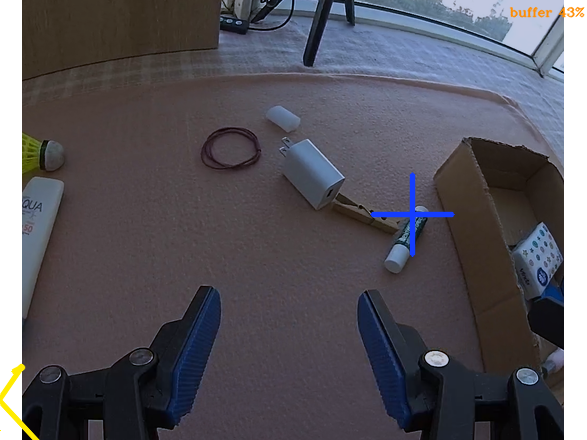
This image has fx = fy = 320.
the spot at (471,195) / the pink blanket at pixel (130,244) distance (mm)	284
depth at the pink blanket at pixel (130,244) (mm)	220
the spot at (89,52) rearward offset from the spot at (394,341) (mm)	213
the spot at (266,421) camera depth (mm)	180
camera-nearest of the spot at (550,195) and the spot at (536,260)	spot at (536,260)
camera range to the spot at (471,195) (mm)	256
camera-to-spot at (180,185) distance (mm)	254
